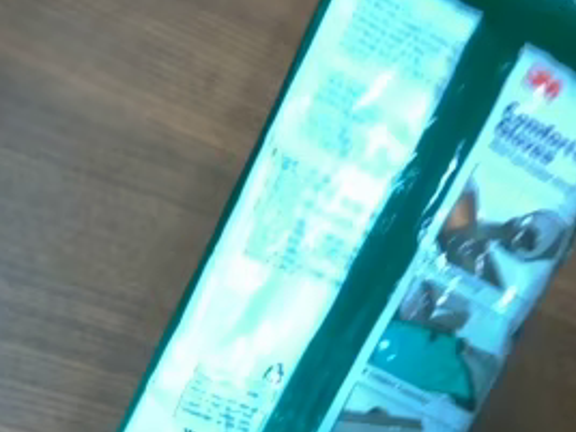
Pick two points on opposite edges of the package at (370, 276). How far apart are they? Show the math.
Physical span ~ 12.5 cm
Endpoints: (229, 204), (511, 348)
Span in the image = sqrt((511 - 229)**2 + (348 - 204)**2) = 317 px
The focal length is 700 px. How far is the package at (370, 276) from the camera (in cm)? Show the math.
Depth = focal length * physical span / span in the image = 700 * 12.5 / 317 = 27.6 cm
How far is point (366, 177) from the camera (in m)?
0.259
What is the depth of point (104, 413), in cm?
26.2
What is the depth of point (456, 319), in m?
0.269
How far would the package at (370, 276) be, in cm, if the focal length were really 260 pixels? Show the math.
Depth = focal length * physical span / span in the image = 260 * 12.5 / 317 = 10.3 cm
